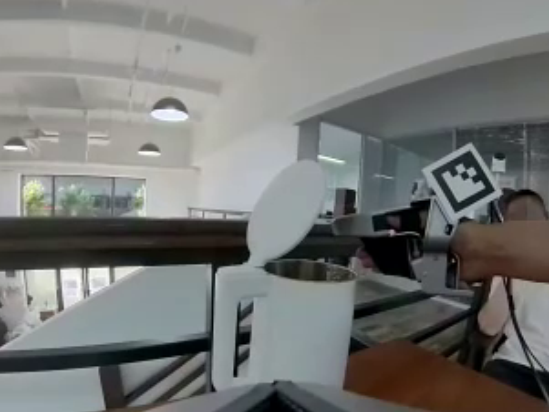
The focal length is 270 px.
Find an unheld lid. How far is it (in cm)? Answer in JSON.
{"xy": [285, 214], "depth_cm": 31.8}
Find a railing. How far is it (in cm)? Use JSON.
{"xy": [41, 250], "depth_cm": 33.7}
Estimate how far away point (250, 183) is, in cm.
456.3
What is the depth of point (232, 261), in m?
0.504
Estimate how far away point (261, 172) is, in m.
4.257
